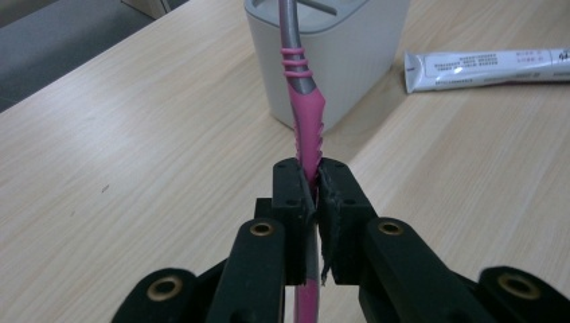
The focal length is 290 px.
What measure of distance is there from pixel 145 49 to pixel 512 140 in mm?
429

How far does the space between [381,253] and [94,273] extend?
9.49 inches

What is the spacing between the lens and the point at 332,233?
0.260ft

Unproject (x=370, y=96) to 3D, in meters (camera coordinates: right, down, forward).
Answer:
(0.087, -0.067, 0.299)

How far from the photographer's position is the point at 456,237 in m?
0.211

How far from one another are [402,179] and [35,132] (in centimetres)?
38.2

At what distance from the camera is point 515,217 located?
0.216 meters

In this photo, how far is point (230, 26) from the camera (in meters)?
0.397

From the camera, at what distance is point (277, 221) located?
0.244 feet

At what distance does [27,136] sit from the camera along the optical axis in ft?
1.034

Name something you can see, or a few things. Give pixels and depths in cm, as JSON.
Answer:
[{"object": "toothbrush", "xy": [305, 112], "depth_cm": 9.2}, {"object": "holder", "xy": [350, 46], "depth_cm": 21.3}]

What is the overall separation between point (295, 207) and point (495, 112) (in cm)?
28.2

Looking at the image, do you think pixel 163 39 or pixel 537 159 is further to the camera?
pixel 163 39

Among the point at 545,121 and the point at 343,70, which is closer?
the point at 343,70

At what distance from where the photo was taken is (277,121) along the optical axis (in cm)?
29.1

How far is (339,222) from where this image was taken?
0.076 metres

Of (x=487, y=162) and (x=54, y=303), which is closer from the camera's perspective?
(x=54, y=303)

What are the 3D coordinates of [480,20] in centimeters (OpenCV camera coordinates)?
(23.8, -17.1, 35.2)
